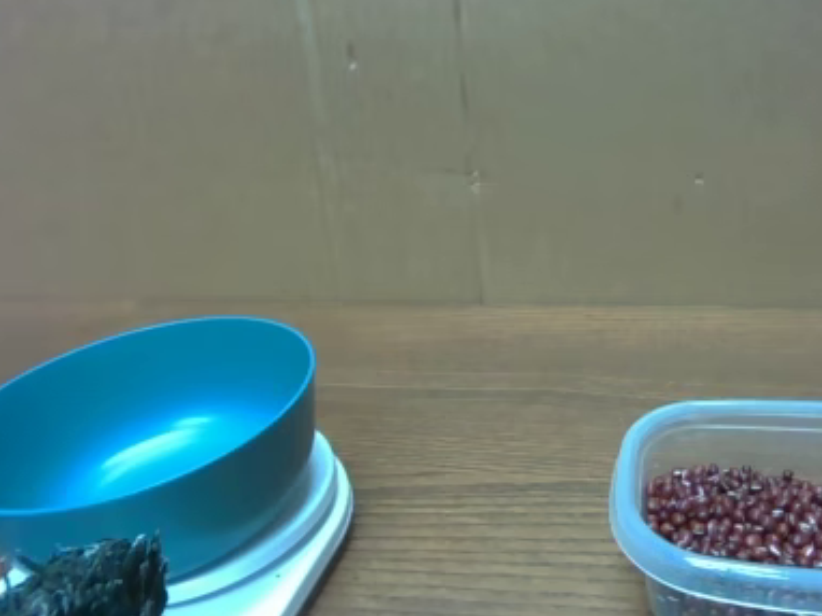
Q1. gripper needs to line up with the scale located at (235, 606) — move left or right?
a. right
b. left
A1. b

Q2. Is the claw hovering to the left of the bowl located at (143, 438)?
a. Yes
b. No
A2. b

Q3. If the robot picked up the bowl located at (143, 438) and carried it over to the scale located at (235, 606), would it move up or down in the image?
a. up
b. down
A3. b

